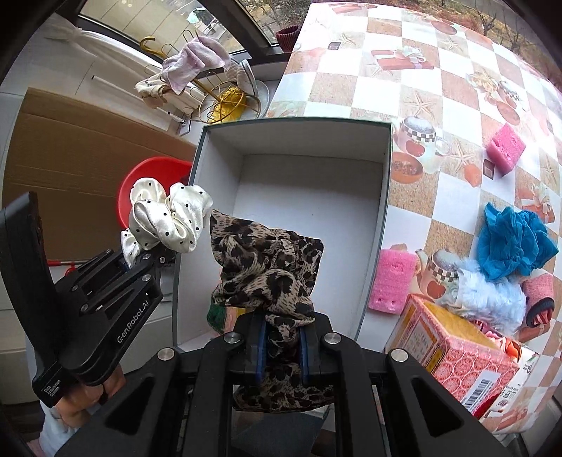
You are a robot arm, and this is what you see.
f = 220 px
### Is the spot at column 348, row 65 more remote from the camera than the spot at column 130, row 328?
Yes.

### What's the z-distance of the spot at column 188, row 118 from the camera? In cm, please. Just the number.
113.1

### Find the distance between the spot at column 243, row 320 and the camera. In cm, please. Just the number.
9.1

### Where along the depth axis is the spot at column 400, row 79, counting from the camera? In cm, please. Just the number.
21.9

### Which is further off, the spot at column 273, row 224 or the spot at column 244, row 132?
spot at column 273, row 224

### If you stretched a string from the spot at column 400, row 79 straight to the spot at column 188, row 118, how long would it be? In cm, please. Just the number.
131.6

### From the spot at column 244, row 132, how far is the spot at column 273, row 224? In cm, please. Just the number.
12.5

